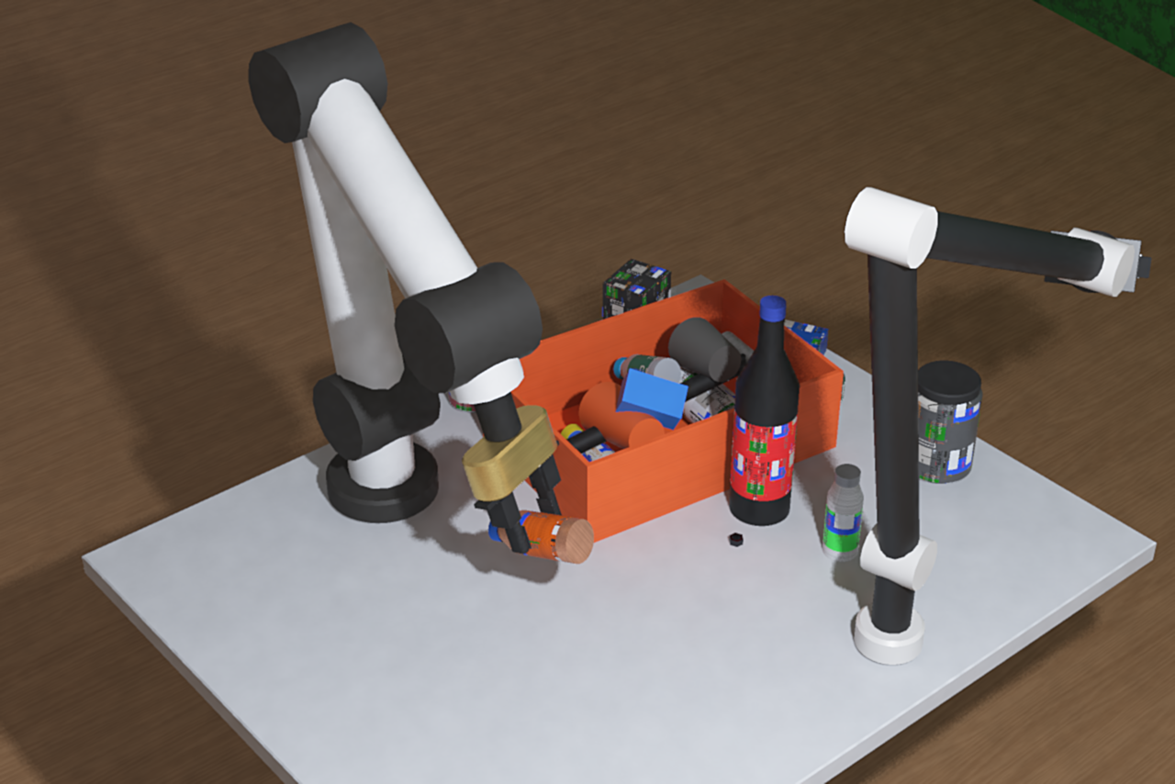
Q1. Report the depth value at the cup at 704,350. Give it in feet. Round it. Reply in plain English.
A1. Approximately 8 feet.

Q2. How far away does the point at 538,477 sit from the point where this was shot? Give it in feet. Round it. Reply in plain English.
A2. Estimated at 7 feet.

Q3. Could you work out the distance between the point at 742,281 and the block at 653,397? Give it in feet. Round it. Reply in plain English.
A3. They're about 6 feet apart.

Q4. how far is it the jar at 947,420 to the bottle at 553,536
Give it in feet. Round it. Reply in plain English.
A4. About 2 feet.

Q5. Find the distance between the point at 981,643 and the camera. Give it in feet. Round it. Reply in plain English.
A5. Close to 7 feet.

